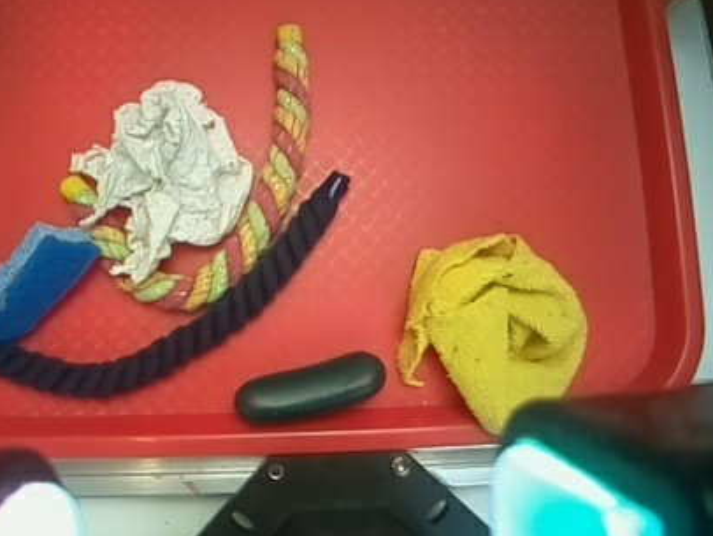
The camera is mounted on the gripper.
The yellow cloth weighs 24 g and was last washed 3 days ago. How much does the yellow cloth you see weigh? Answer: The yellow cloth weighs 24 g.
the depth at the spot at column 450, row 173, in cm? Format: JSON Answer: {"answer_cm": 31.0}
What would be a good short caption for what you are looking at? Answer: Ropes, crumpled paper and a yellow cloth on a red tray.
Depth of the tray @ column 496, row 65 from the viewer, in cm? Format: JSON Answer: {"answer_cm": 32.2}
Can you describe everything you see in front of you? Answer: A red tray with a raised rim holds a crumpled white paper, a multicoloured twisted rope, a dark twisted rope, a blue object at the left edge, a dark green rounded object and a bunched-up yellow cloth. The paper lies over part of the multicoloured rope, and the yellow cloth is on the right. Parts of your gripper show along the bottom edge, with a bright cyan glow at the lower right.
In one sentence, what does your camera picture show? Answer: It shows several items, including two twisted ropes, crumpled paper and a cloth, lying on a red tray above your gripper.
